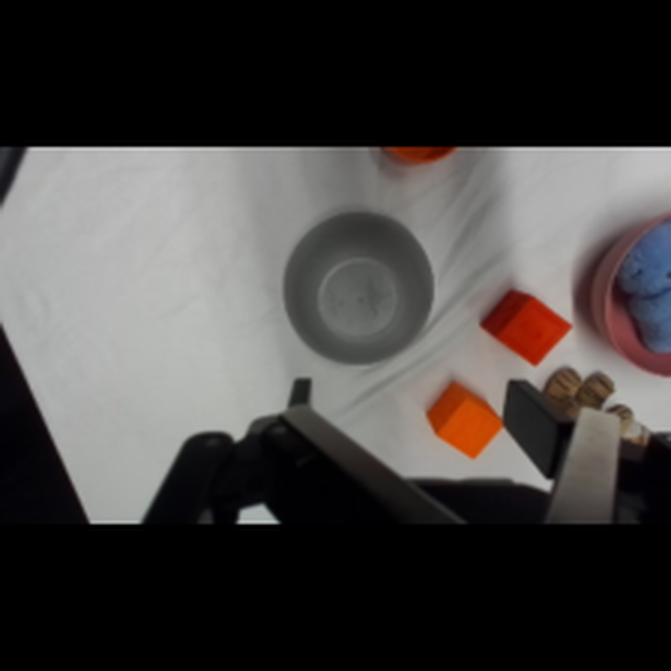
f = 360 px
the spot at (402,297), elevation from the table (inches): 2.3
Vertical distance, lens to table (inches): 16.9
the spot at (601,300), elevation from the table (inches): 1.7
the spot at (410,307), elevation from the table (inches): 2.0
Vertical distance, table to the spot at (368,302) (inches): 2.5
